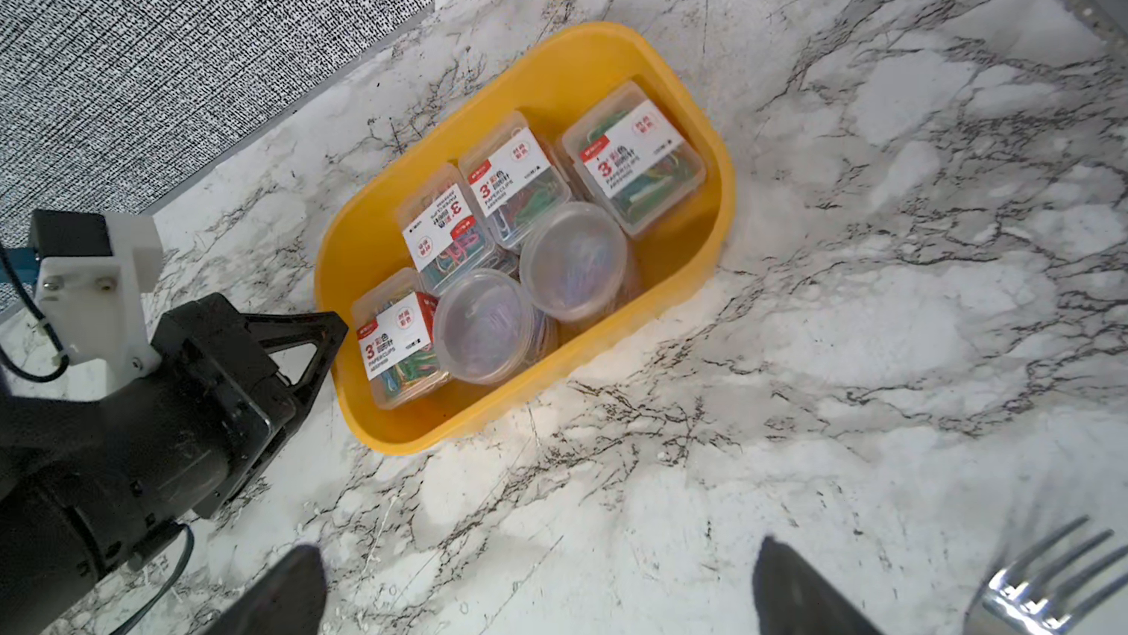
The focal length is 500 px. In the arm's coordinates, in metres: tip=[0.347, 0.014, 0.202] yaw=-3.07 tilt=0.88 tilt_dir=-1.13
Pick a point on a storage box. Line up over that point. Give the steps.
Storage box: at (433, 436)
Going straight down, the gripper lands at: (693, 520)
Error right in the picture ≈ -0.125 m
Error up in the picture ≈ 0.038 m
Picture right, in the arm's axes = (cos(yaw), sin(yaw)) = (cos(-3.07), sin(-3.07)) = (-0.997, -0.072)
Picture up, in the arm's axes = (-sin(yaw), cos(yaw)) = (0.072, -0.997)
Move = error right × picture right + error up × picture up = -0.125 × (-0.997, -0.072) + 0.038 × (0.072, -0.997) = (0.127, -0.029) m
New position = tip + move = (0.347, 0.014) + (0.127, -0.029) = (0.474, -0.015) m
Length of the move = √(0.127² + (-0.029)²) = 0.130 m
Lined up already (within 0.02 m)? 0.130 ≥ 0.02, so no
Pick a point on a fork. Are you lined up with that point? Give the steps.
Fork: at (1037, 596)
Going straight down, the gripper lands at: (693, 520)
Error right in the picture ≈ 0.133 m
Error up in the picture ≈ -0.023 m
Picture right, in the arm's axes = (cos(yaw), sin(yaw)) = (cos(-3.07), sin(-3.07)) = (-0.997, -0.072)
Picture up, in the arm's axes = (-sin(yaw), cos(yaw)) = (0.072, -0.997)
Move = error right × picture right + error up × picture up = 0.133 × (-0.997, -0.072) + (-0.023) × (0.072, -0.997) = (-0.134, 0.013) m
New position = tip + move = (0.347, 0.014) + (-0.134, 0.013) = (0.213, 0.027) m
Length of the move = √((-0.134)² + 0.013²) = 0.135 m
Lined up (within 0.02 m)? 0.135 ≥ 0.02, so no
